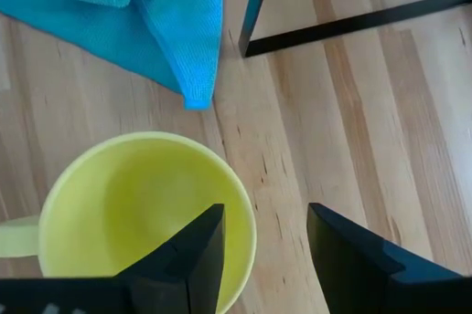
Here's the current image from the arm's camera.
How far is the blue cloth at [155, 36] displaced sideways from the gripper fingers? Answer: 7 cm to the left, roughly.
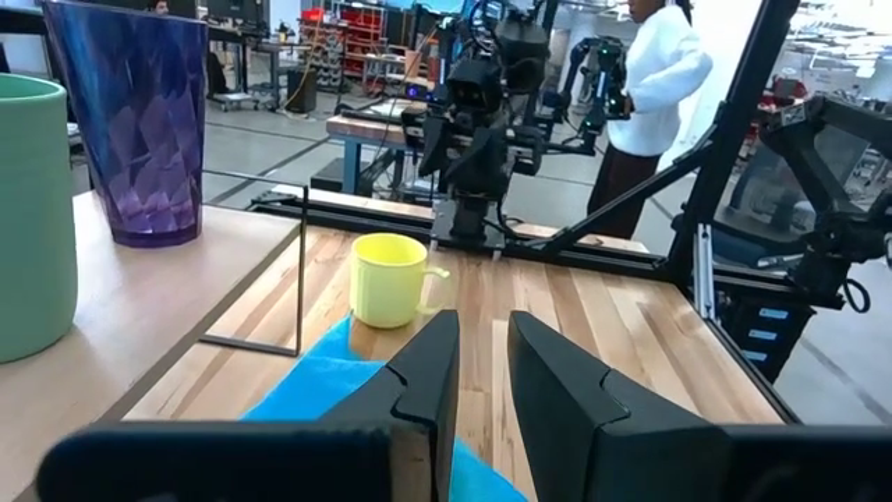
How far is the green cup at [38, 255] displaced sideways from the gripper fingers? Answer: 20 cm to the left, roughly.
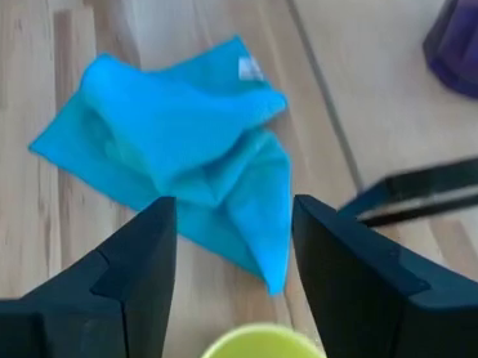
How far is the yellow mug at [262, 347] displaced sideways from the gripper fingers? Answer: 3 cm to the right, roughly.
